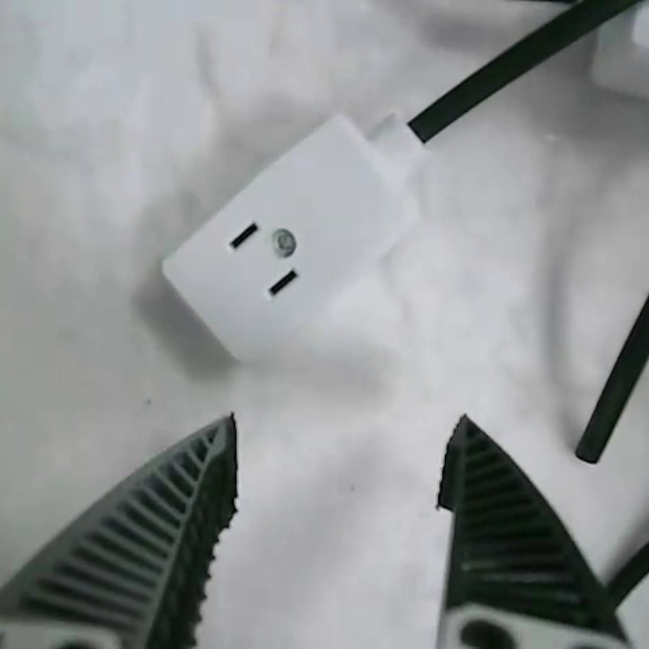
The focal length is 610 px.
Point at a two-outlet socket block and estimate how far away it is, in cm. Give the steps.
Position in the image: (330, 206)
Edge pixels: (201, 318), (414, 135)
Size in the image = √((414 - 201)² + (318 - 135)²) = 281 px
Real size ≈ 4.9 cm
Distance = focal length · real size / size in the image = 610 · 4.9 / 281 = 10.6 cm
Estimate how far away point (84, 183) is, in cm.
12.6
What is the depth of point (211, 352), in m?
0.13
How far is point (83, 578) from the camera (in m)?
0.09
